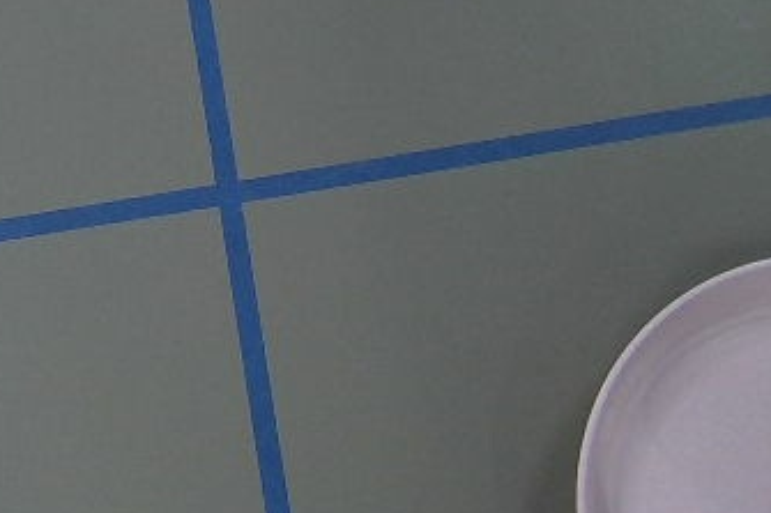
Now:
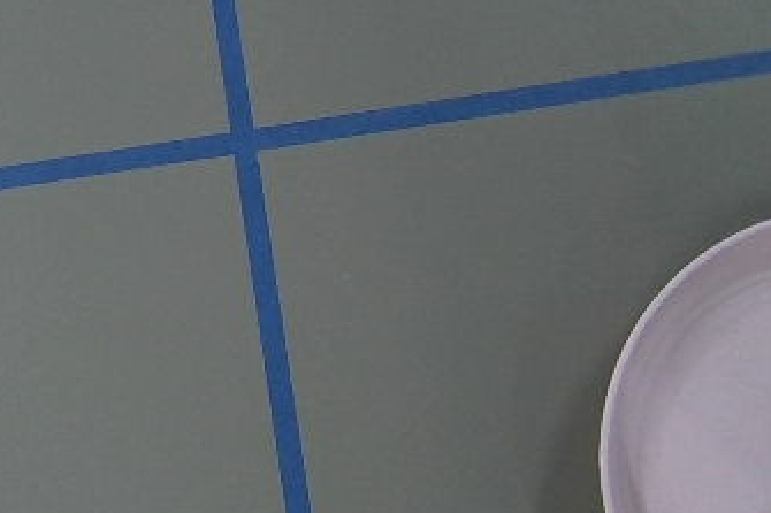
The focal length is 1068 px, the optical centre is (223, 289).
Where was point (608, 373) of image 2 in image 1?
[585, 417]
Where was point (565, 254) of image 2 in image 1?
[541, 300]
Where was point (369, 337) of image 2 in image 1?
[352, 383]
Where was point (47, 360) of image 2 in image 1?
[38, 408]
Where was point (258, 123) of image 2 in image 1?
[242, 176]
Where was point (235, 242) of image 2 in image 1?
[221, 292]
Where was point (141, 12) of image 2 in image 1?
[128, 69]
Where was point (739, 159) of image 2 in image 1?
[710, 206]
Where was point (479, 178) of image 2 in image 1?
[457, 227]
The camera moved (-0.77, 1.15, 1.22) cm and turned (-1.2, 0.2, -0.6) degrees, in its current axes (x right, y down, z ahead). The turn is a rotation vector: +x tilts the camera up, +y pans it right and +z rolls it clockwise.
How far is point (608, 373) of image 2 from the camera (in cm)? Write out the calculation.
Same point in image 1: (585, 417)
Lens distortion: small
With the camera's turn undone = (585, 417) rotated by (1.2, -0.2, 0.6) degrees = (579, 398)
Shift in x = 579 − 608 = -29 px
Pixels from centre = 579 − 223 = 356 px
Depth = (focal length × move right − pixels from centre × move ahead) / shift = (1068 × (-0.77) − 356 × 1.22) / (-29) = (-822.36 − 434.32) / (-29) = -1256.68 / (-29) = 43.3 cm
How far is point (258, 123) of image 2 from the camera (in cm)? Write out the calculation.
Same point in image 1: (242, 176)
Lens distortion: small
With the camera's turn undone = (242, 176) rotated by (1.2, -0.2, 0.6) degrees = (240, 154)
Shift in y = 154 − 123 = 31 px
Pixels from centre = 154 − 289 = -135 px
Depth = (focal length × move down − pixels from centre × move ahead) / shift = (1068 × 1.15 − (-135) × 1.22) / 31 = (1228.2 − (-164.7)) / 31 = 1392.9 / 31 = 44.9 cm
